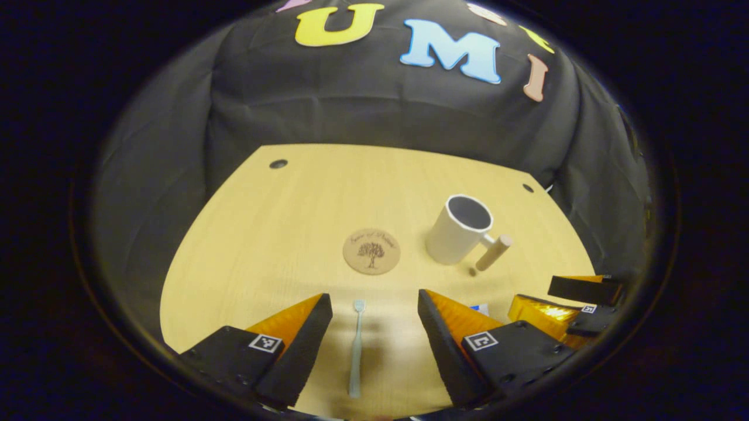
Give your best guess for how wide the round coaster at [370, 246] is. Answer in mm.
94 mm
